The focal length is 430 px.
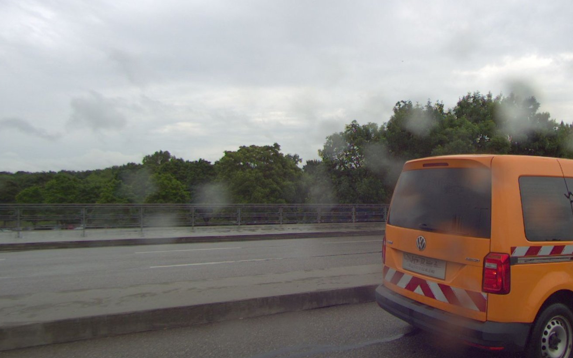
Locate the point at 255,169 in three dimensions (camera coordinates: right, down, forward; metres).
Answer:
(-4.41, -1.35, 63.45)

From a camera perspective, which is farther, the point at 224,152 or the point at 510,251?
the point at 224,152

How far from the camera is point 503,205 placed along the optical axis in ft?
10.8

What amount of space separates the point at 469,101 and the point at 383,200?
34.5 metres

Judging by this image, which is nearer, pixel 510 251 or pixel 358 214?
pixel 358 214

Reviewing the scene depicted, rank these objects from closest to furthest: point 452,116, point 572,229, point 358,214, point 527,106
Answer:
point 358,214 → point 572,229 → point 452,116 → point 527,106

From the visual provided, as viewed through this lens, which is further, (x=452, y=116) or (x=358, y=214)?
(x=452, y=116)

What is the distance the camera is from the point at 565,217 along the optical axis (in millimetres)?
3396

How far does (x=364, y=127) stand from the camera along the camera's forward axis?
92.7 ft

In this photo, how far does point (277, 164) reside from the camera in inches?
2638

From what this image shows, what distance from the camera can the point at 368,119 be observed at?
29.3 m

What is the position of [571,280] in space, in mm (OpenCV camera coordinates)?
(2347, 806, 3264)

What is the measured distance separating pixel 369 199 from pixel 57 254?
1080cm

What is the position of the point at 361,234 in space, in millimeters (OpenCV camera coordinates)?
(477, 336, 2675)

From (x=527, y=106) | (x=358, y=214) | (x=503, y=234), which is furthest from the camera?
(x=527, y=106)

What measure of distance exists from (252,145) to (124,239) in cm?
5211

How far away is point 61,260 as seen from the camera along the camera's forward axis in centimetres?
1045

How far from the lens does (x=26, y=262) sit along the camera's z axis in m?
10.4

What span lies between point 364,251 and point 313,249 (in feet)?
1.45

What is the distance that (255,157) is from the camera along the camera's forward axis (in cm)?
7298

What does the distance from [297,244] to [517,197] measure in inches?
71.3

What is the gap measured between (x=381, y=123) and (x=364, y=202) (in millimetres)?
25839

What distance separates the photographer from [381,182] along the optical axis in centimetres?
274
